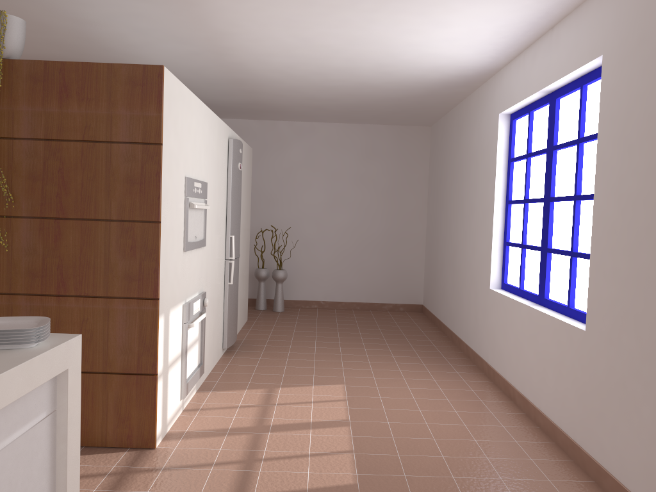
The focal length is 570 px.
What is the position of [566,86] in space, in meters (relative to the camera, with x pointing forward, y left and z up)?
(3.56, -1.50, 1.00)

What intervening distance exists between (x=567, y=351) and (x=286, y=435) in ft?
5.46

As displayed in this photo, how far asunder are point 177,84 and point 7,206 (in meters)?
1.10

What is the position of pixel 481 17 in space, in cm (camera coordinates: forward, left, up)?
(345, -93, 138)

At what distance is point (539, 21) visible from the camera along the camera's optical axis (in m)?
3.47

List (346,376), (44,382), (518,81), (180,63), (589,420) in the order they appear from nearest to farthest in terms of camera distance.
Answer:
1. (44,382)
2. (589,420)
3. (518,81)
4. (346,376)
5. (180,63)

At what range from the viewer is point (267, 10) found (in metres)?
3.46

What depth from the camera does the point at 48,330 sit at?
6.40ft

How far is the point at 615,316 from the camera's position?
2695mm

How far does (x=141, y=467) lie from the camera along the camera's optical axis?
2.79 m

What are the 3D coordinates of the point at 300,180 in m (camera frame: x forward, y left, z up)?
(7.62, 0.37, 0.87)

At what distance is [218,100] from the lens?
6323mm

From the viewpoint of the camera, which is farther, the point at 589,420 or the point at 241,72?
the point at 241,72

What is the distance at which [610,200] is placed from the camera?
2776 millimetres

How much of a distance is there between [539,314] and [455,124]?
3075 millimetres

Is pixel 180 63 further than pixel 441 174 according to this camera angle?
No

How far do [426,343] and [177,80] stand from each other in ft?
12.3

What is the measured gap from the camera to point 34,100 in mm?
2894

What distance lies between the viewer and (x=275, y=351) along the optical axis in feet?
17.1

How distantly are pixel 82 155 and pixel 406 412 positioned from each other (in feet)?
8.17

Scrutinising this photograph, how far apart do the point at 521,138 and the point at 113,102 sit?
319 centimetres

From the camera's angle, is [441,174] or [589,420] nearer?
[589,420]

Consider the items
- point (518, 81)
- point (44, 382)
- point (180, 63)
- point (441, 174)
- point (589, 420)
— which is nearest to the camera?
point (44, 382)
